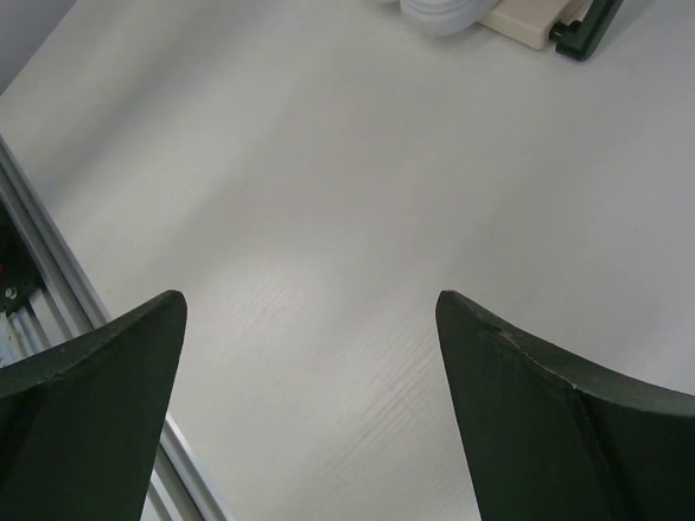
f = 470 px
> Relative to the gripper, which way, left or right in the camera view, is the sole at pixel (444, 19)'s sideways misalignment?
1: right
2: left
1
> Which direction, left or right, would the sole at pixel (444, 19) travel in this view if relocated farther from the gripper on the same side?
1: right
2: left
1
